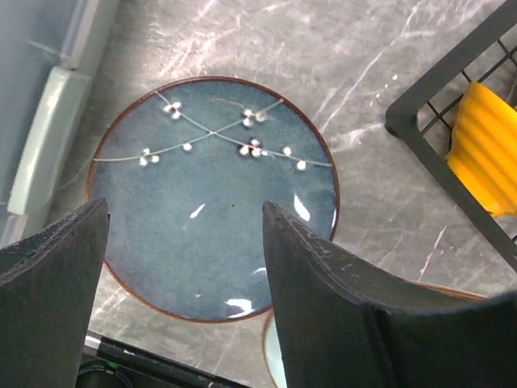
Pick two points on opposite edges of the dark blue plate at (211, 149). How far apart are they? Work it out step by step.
Physical span ~ 21.0 cm
Edges: (126, 287), (290, 104)
Span in the image = sqrt((290 - 126)**2 + (287 - 104)**2) = 246 px
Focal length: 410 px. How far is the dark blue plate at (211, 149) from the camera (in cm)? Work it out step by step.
Distance = focal length * physical span / span in the image = 410 * 21.0 / 246 = 35.0 cm
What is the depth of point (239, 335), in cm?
39.3
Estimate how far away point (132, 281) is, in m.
0.359
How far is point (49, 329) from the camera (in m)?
0.094
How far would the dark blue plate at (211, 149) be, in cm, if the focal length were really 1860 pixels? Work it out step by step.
Distance = focal length * physical span / span in the image = 1860 * 21.0 / 246 = 158.8 cm
